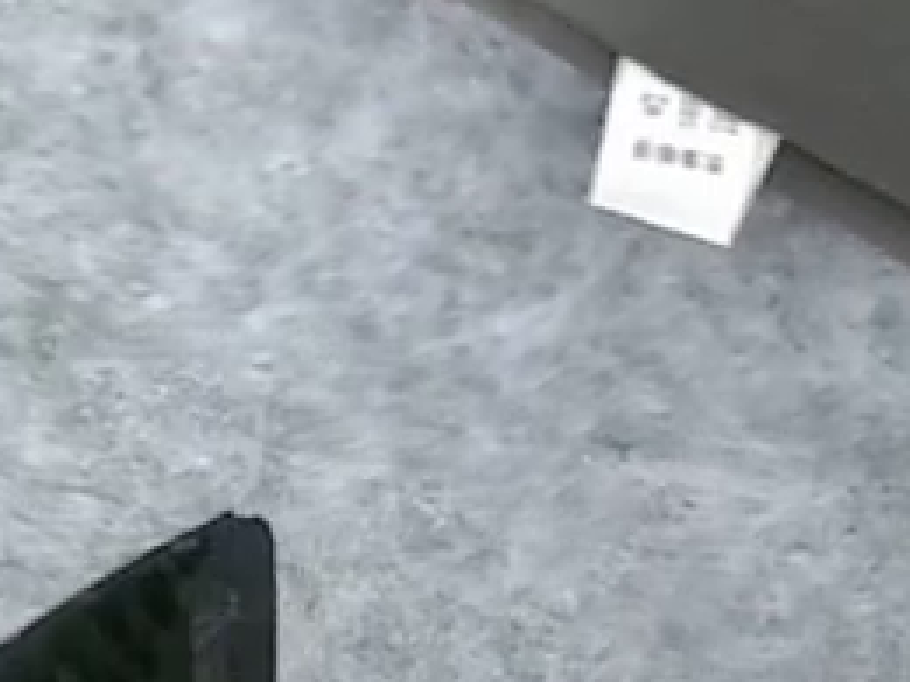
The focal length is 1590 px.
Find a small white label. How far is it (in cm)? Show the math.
Pixel: (680, 155)
Edge pixels: (602, 130), (761, 183)
Apparent size = √((761 − 602)² + (183 − 130)²) = 168 px
True size ≈ 1.6 cm
Depth = focal length × true size / apparent size = 1590 × 1.6 / 168 = 15.1 cm
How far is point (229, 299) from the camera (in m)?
0.174
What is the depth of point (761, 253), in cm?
16.8
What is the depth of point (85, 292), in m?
0.175
